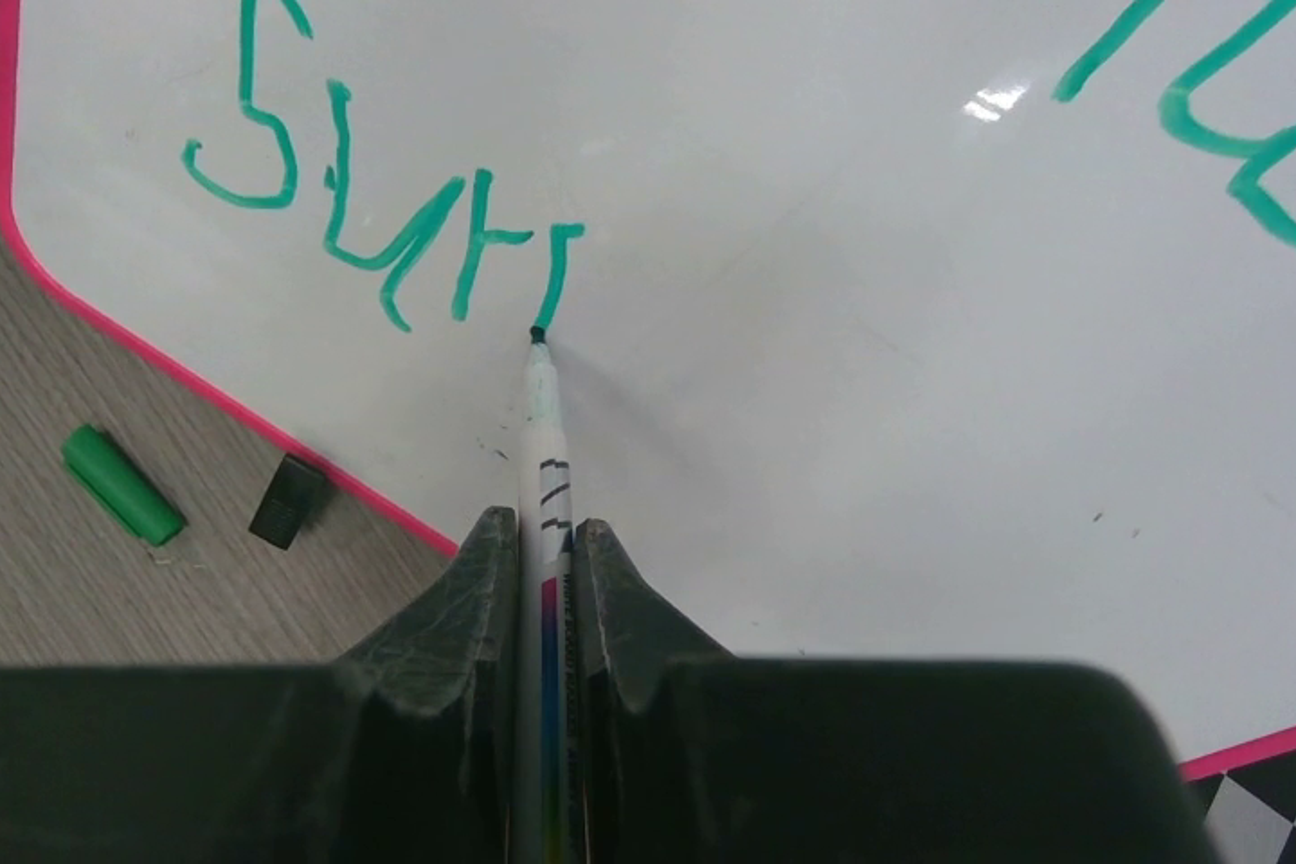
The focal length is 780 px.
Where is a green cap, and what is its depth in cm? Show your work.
Position in the image: (99, 467)
Opposite edges: (72, 435), (167, 539)
Span in pixels = √((167 − 72)² + (539 − 435)²) = 141 px
Physical span ≈ 4.2 cm
Distance = focal length × physical span ÷ span in pixels = 780 × 4.2 ÷ 141 = 23.2 cm
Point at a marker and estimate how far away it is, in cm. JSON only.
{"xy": [544, 800], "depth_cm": 9.5}
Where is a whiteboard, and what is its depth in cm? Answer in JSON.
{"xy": [947, 310], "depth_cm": 14.9}
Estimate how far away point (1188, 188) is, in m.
0.127
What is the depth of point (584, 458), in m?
0.196
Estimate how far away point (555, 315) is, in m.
0.174
